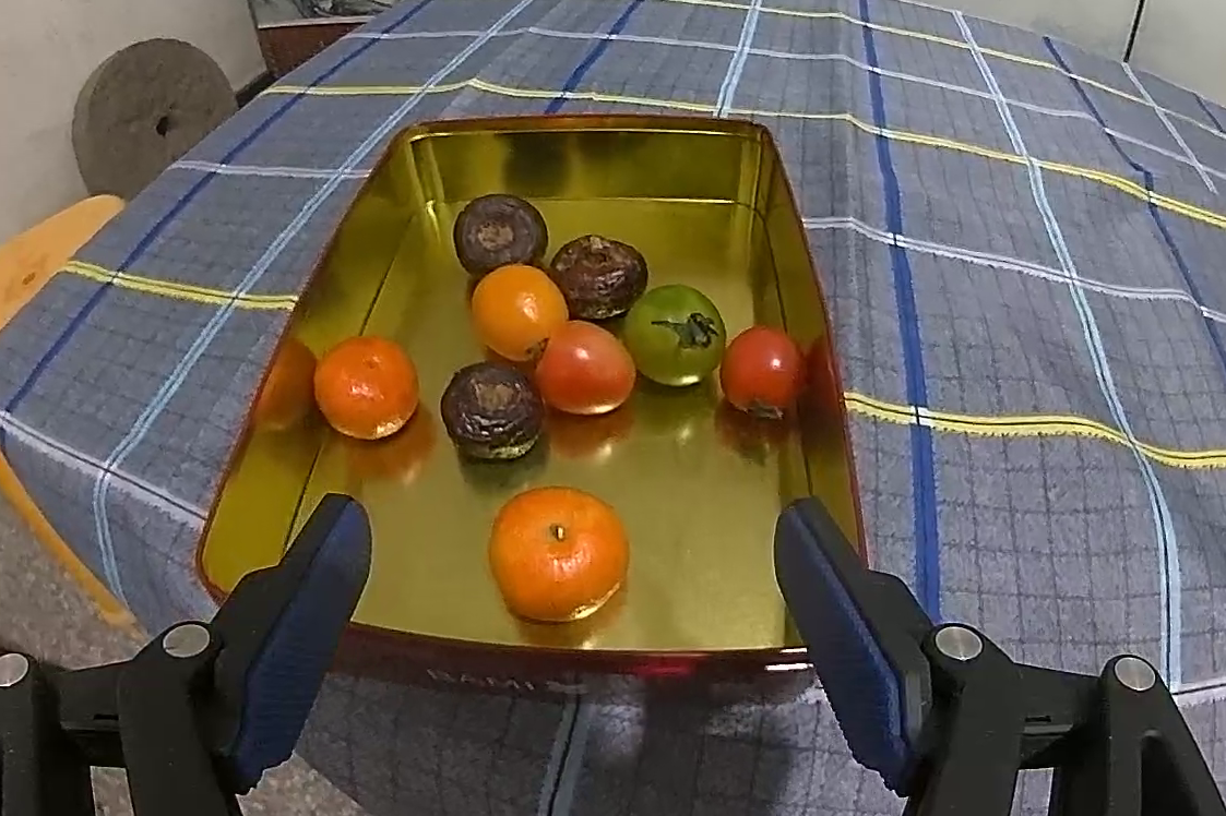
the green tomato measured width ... 0.035m
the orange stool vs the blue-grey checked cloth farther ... the orange stool
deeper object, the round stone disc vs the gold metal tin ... the round stone disc
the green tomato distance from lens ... 0.223m
